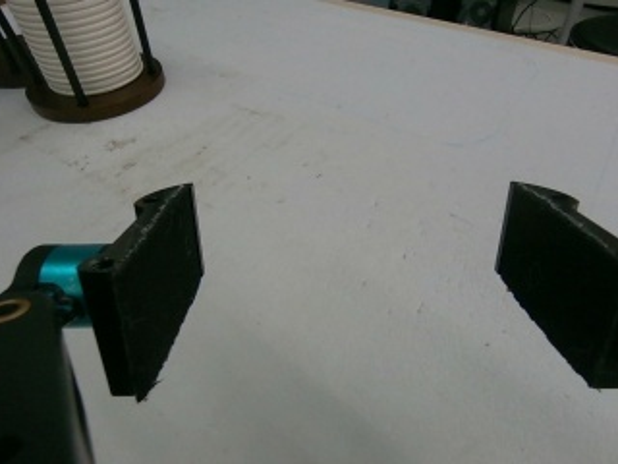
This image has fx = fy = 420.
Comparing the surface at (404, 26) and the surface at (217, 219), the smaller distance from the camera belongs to the surface at (217, 219).
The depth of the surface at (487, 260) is 21 centimetres.
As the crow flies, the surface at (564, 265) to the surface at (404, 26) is 42 centimetres.
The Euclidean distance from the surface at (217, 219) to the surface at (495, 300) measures 15 centimetres.
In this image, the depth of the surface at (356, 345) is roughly 18 centimetres.
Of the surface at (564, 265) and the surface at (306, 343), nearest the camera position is the surface at (564, 265).
